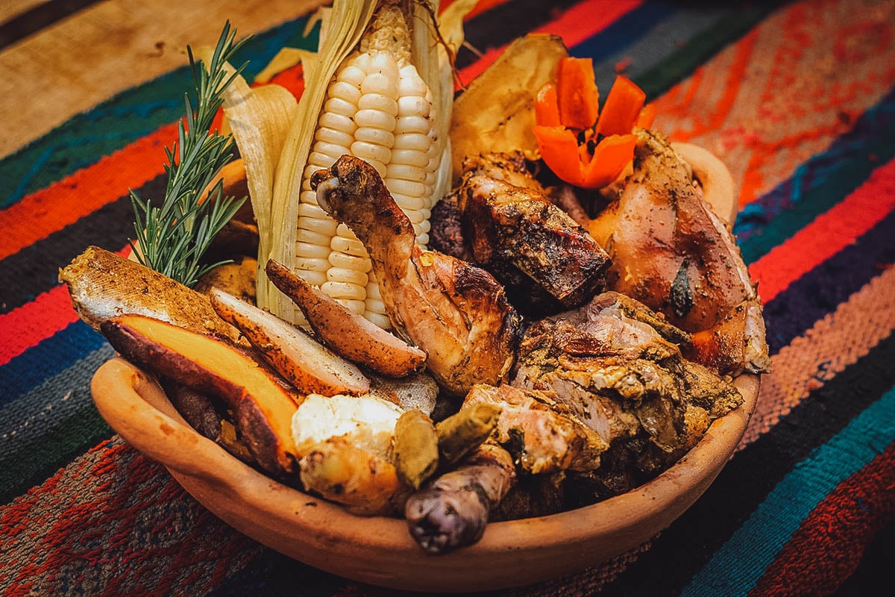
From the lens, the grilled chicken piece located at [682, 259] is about 42.6 centimeters away.
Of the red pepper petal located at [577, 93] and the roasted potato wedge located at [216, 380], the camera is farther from the red pepper petal.
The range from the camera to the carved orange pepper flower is 48.9 centimeters.
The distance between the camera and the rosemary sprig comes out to 42.0 centimeters.
